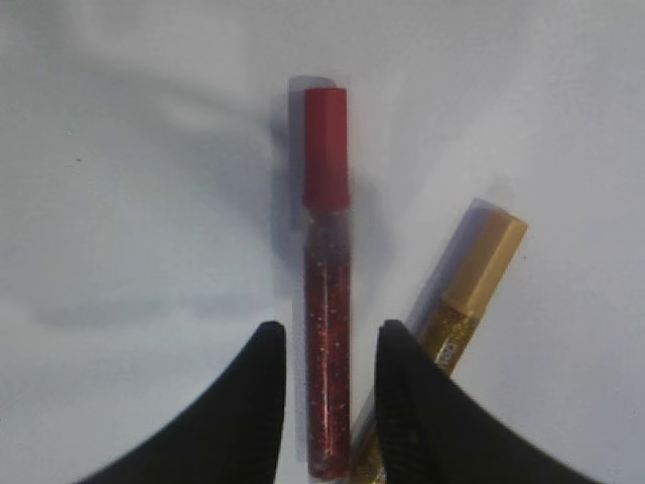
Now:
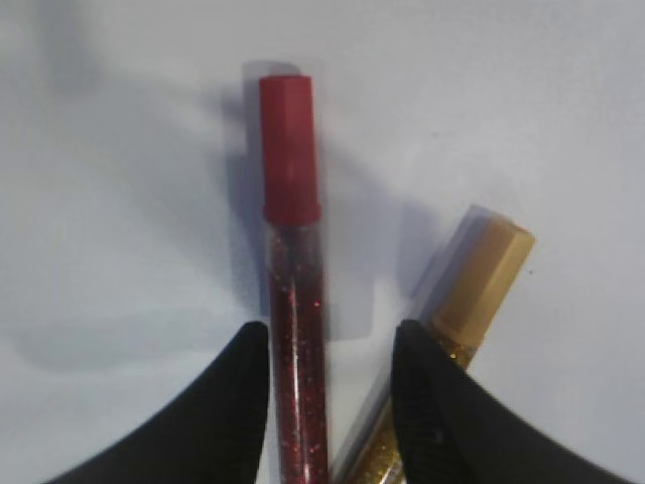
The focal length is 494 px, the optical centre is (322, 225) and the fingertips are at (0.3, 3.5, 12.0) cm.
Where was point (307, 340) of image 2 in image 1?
[337, 308]
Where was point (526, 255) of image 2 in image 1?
[521, 238]
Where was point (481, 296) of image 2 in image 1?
[482, 275]
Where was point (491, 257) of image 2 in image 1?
[490, 242]
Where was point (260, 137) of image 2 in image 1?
[303, 138]
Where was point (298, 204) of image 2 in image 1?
[333, 192]
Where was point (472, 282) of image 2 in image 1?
[474, 264]
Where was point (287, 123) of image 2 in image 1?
[327, 127]
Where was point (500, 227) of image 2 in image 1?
[498, 217]
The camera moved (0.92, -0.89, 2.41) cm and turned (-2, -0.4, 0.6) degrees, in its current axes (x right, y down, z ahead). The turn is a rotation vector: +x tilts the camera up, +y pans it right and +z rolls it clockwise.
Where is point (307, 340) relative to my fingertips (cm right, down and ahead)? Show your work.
Match in image 1: (337, 308)
Lens distortion: small
With the camera's turn undone = (337, 308) rotated by (2, 0.4, -0.6) degrees = (341, 290)
Parallax in y = 290 - 340 = -50 px
Pixels from centre = 290 - 225 = 65 px
Depth = (focal length · move down - pixels from centre · move ahead) / parallax = (494 · (-0.89) - 65 · 2.41) / (-50) = (-439.66 - 156.65) / (-50) = -596.31 / (-50) = 11.9 cm
Right of the camera = (x - centre x) · depth / focal length = (307 - 322) · 11.9 / 494 = -0.4 cm
Down from the camera = (y - centre y) · depth / focal length = (340 - 225) · 11.9 / 494 = 2.8 cm
From the fingertips = (right, down, depth) - fingertips = (-0.4, 2.8, 11.9) - (0.3, 3.5, 12.0) = (-0.7, -0.7, -0.1) cm
Is that point where the fingertips would close? yes
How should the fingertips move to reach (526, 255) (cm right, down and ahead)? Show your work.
Match in image 1: (521, 238)
Lens distortion: small
With the camera's turn undone = (521, 238) rotated by (2, 0.4, -0.6) degrees = (525, 219)
Parallax in y = 219 - 255 = -36 px
Pixels from centre = 219 - 225 = -6 px
Depth = (focal length · move down - pixels from centre · move ahead) / parallax = (494 · (-0.89) - (-6) · 2.41) / (-36) = (-439.66 - (-14.46)) / (-36) = -425.2 / (-36) = 11.8 cm
Right of the camera = (x - centre x) · depth / focal length = (526 - 322) · 11.8 / 494 = 4.9 cm
Down from the camera = (y - centre y) · depth / focal length = (255 - 225) · 11.8 / 494 = 0.7 cm
From the fingertips = (right, down, depth) - fingertips = (4.9, 0.7, 11.8) - (0.3, 3.5, 12.0) = (4.6, -2.8, -0.2) cm
Is that point where the fingertips would close? no
